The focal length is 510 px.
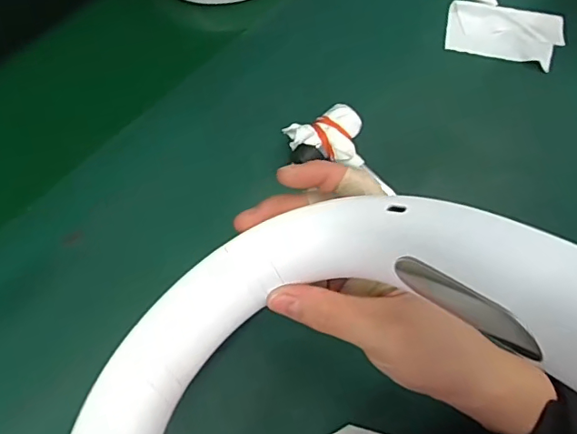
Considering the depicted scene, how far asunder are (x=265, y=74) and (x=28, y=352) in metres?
0.288

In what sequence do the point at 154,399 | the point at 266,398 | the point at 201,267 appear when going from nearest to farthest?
1. the point at 154,399
2. the point at 201,267
3. the point at 266,398

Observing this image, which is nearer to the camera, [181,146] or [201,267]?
[201,267]

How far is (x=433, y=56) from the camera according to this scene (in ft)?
1.449

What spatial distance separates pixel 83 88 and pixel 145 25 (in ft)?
0.268

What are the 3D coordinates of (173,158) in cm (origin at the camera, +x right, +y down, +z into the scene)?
(-10.0, -5.2, 43.1)

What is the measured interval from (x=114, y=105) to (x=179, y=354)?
272 mm

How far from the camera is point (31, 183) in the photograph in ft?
1.342

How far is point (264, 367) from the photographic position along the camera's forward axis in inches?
14.34

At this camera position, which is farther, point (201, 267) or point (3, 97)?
point (3, 97)

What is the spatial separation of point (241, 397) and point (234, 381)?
10 millimetres

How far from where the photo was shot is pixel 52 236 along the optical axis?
0.411m

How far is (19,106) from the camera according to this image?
412 millimetres

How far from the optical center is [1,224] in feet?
1.304

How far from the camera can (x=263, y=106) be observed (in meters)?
0.426

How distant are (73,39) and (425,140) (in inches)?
12.76

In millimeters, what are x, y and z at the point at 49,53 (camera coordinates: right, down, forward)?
(-213, -146, 421)

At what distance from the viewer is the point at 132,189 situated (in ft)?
1.409

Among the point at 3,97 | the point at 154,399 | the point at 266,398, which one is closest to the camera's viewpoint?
the point at 154,399

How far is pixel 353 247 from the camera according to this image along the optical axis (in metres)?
0.239

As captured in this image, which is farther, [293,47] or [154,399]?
[293,47]

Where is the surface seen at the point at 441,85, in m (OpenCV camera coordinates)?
(0.129, -0.114, 0.433)

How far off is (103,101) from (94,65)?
35mm
